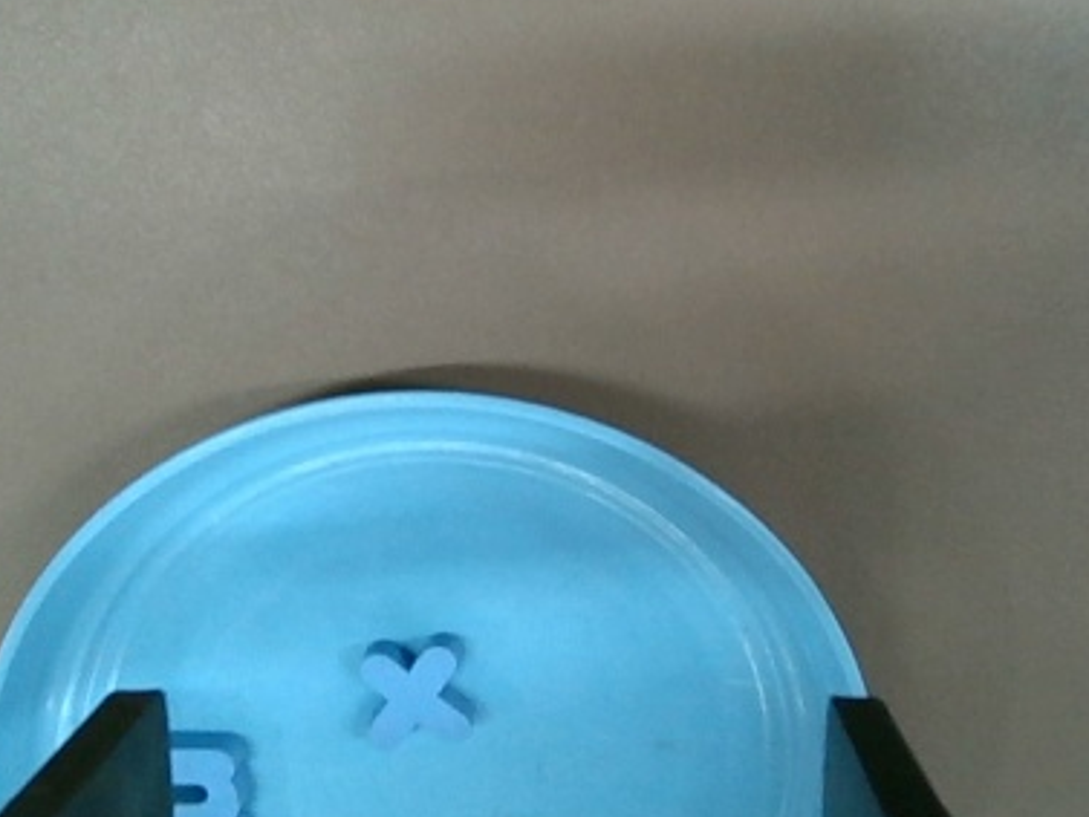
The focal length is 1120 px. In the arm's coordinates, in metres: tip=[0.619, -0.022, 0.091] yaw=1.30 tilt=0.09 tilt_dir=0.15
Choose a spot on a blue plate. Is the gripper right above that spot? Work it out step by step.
Blue plate: pixel (452, 633)
Going straight down, the gripper lands at: (505, 539)
Offset right in the picture ≈ -0.013 m
Offset up in the picture ≈ -0.023 m
Picture right, in the arm's axes = (cos(yaw), sin(yaw)) = (cos(1.30), sin(1.30)) = (0.267, 0.964)
Picture up, in the arm's axes = (-sin(yaw), cos(yaw)) = (-0.964, 0.267)
Move = offset right · picture right + offset up · picture up = -0.013 · (0.267, 0.964) + (-0.023) · (-0.964, 0.267) = (0.019, -0.019) m
Goal = tip + move = (0.619, -0.022) + (0.019, -0.019) = (0.638, -0.041) m
Distance to move = √(0.019² + (-0.019)²) = 0.027 m
Lined up (within 0.02 m)? 0.027 ≥ 0.02, so no
